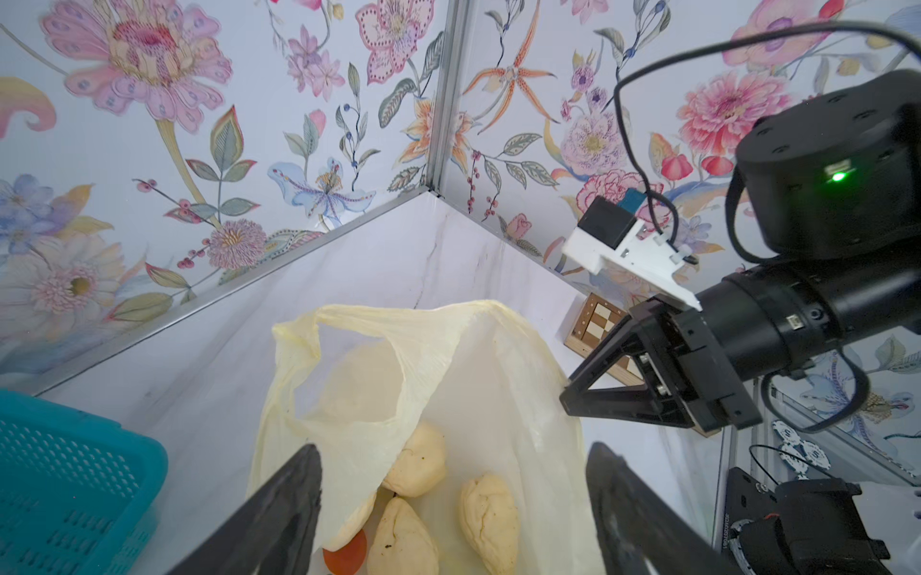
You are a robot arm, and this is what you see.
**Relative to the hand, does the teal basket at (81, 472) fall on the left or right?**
Left

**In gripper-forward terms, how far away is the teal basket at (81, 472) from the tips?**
129 mm

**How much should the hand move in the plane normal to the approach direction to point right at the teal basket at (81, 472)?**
346 mm to the left, 195 mm down

